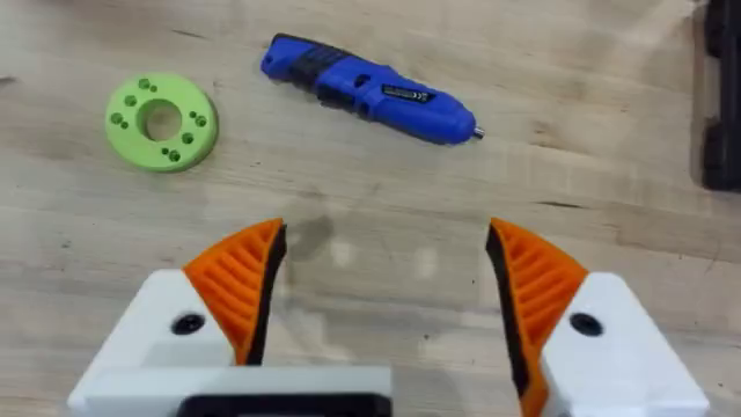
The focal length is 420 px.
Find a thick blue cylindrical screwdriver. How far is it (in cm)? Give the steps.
Pixel: (371, 89)
Edges: (265, 52), (483, 131)
Apparent size = sqrt((483 - 265)**2 + (131 - 52)**2) = 232 px
Actual size ~ 22.0 cm
Distance = focal length * actual size / apparent size = 420 * 22.0 / 232 = 39.8 cm
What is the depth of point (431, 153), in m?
0.422
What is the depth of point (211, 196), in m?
0.387
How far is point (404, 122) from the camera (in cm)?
38.3
